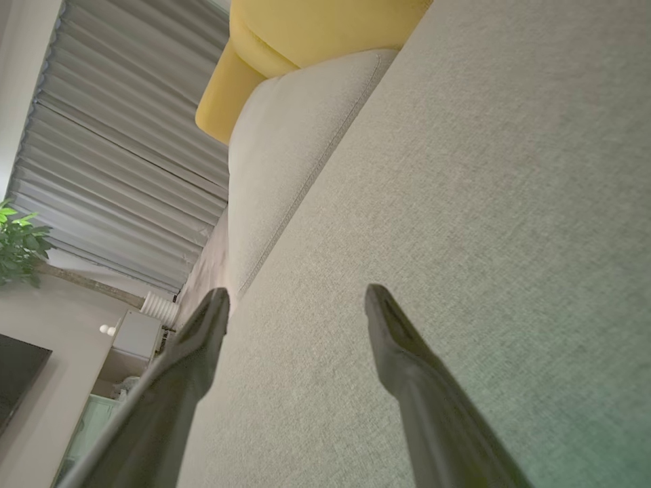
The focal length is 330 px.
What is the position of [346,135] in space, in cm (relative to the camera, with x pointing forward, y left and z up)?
(43.7, -2.5, 13.6)

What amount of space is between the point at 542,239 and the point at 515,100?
3.56 inches

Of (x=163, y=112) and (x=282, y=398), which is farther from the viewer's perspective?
(x=163, y=112)

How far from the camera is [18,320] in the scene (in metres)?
2.531

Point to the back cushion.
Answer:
(292, 156)

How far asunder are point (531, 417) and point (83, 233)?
14.689 feet

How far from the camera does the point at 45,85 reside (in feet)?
9.863

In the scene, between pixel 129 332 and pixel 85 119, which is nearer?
pixel 129 332

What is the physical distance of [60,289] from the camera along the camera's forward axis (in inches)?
121.52

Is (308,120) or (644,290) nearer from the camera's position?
(644,290)

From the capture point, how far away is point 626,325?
117 mm

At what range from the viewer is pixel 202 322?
3.45 inches

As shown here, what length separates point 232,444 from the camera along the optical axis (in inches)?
11.01

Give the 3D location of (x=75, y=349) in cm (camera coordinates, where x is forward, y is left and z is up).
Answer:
(264.0, 217.9, -91.5)

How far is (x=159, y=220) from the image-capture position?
373.2 cm

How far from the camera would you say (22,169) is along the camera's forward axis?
3198mm

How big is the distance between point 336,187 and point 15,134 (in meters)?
4.187

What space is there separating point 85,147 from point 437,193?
4.090m
